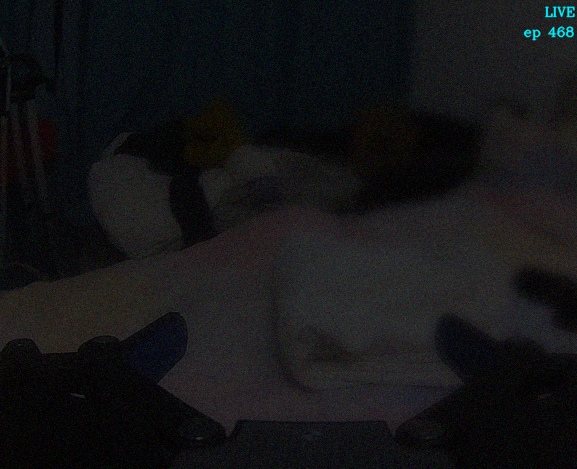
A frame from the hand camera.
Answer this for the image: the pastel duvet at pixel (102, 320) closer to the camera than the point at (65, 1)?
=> Yes
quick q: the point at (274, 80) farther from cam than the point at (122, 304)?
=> Yes
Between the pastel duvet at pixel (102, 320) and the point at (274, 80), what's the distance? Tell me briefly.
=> Roughly 4.8 feet.
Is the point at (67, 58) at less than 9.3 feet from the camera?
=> Yes
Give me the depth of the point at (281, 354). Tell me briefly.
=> Estimated at 1.7 feet.
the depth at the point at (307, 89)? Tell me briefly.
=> About 5.8 feet from the camera.
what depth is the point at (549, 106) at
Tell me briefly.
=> Roughly 4.6 feet.
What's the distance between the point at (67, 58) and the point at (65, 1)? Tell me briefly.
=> I'd say 0.8 feet.
